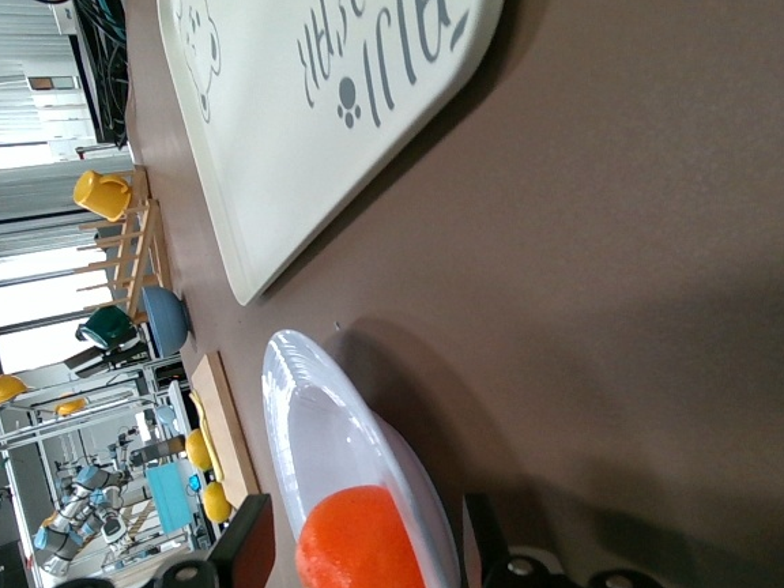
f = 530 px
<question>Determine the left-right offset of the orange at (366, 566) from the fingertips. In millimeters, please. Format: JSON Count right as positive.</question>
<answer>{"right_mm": -3}</answer>
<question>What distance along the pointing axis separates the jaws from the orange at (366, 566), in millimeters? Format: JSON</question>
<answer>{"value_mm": 42}</answer>
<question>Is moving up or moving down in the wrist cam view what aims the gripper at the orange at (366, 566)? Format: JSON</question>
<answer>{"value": "down"}</answer>
